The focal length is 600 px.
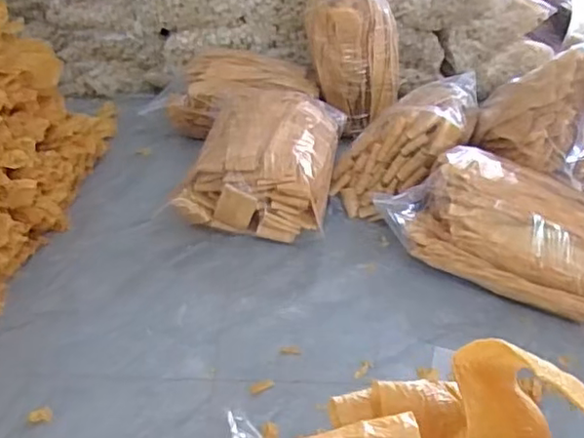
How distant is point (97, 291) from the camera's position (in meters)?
1.207

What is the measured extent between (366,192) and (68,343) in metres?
0.707

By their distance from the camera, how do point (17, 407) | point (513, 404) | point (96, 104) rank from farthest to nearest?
point (96, 104) > point (17, 407) > point (513, 404)

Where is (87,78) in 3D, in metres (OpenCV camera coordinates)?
(-0.637, -0.436, 1.868)

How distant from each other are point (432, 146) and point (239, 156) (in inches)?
15.96

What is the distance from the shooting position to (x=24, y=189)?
1209 mm

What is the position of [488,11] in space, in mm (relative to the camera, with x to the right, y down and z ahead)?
(615, -649, 1900)

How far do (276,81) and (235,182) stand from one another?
45.4cm

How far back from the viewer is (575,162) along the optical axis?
1.245 metres

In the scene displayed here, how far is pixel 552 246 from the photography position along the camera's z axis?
111.6 centimetres

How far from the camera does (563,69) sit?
4.176ft

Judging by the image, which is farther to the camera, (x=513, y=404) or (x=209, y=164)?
(x=209, y=164)

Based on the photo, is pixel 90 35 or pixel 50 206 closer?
pixel 50 206

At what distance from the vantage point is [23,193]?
47.52 inches

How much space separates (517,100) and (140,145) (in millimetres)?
937

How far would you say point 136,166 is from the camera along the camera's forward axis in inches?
60.91

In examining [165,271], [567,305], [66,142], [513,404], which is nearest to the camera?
[513,404]

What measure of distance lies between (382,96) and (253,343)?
86.2cm

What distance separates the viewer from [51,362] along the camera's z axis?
1040 millimetres

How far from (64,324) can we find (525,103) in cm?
106.6

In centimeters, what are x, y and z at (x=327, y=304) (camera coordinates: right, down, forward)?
(6.9, 17.0, 119.7)

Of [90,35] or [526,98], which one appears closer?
[526,98]

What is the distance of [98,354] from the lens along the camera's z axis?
1.057m
